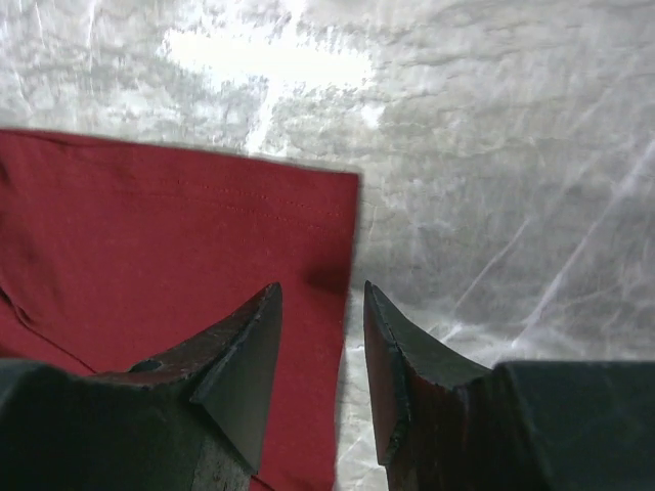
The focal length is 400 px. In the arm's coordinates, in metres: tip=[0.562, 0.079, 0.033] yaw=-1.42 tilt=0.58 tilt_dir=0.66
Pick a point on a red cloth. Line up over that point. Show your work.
Red cloth: pixel (133, 244)
Where the gripper would land: (330, 281)
Error right in the image ≈ -0.094 m
Error up in the image ≈ 0.004 m
Image right, in the arm's axes = (cos(yaw), sin(yaw)) = (cos(-1.42), sin(-1.42)) = (0.150, -0.989)
Image up, in the arm's axes = (-sin(yaw), cos(yaw)) = (0.989, 0.150)
Move = error right × image right + error up × image up = -0.094 × (0.150, -0.989) + 0.004 × (0.989, 0.150) = (-0.010, 0.094) m
New position = tip + move = (0.562, 0.079) + (-0.010, 0.094) = (0.552, 0.173) m
Length of the move = √((-0.010)² + 0.094²) = 0.095 m
Lined up before the move (within 0.02 m)? 0.095 ≥ 0.02, so no
